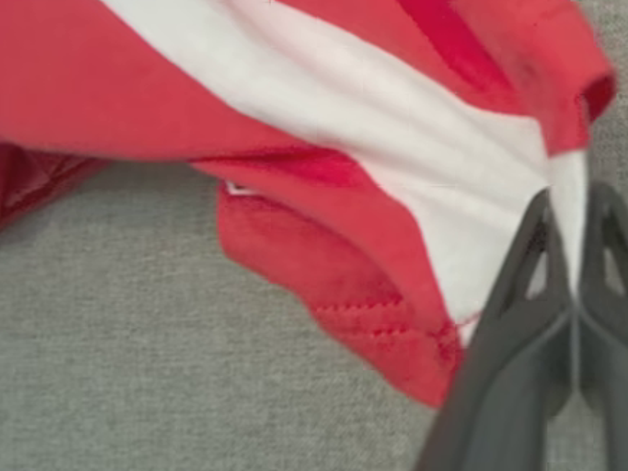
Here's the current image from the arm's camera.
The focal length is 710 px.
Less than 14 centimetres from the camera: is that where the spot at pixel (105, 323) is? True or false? false
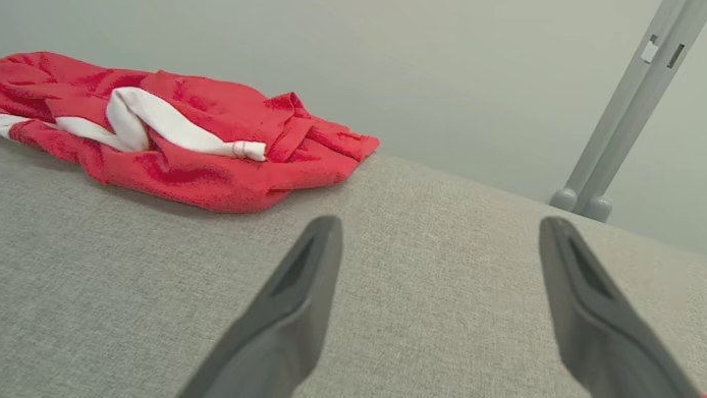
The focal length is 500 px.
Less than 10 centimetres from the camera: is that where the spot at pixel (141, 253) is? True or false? false
